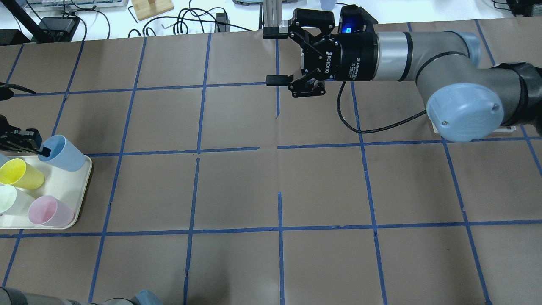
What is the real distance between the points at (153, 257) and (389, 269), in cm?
59.9
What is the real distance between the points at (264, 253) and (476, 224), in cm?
55.3
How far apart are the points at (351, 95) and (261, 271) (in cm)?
59.2
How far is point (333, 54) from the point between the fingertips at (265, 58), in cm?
10.9
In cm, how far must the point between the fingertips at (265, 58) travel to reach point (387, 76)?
19.6
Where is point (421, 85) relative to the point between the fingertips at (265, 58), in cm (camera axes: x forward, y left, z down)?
-6.0, -22.6, 5.8
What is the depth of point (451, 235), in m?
0.76
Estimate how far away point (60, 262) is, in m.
0.78
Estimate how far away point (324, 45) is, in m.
0.45
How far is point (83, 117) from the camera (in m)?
0.97
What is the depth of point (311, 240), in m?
0.77
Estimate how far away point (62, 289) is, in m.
0.75
